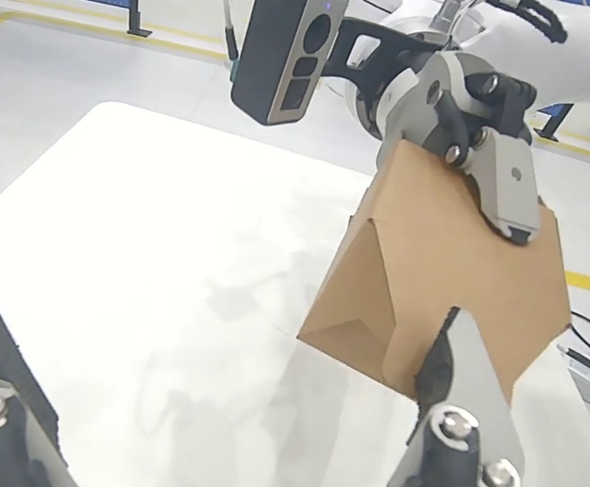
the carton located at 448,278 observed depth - 0.156 m.
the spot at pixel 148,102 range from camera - 2.036 m.
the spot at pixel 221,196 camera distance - 0.487 m.
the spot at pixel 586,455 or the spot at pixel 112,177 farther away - The spot at pixel 112,177.
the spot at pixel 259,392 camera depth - 0.303 m.
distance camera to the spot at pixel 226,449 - 0.260 m.
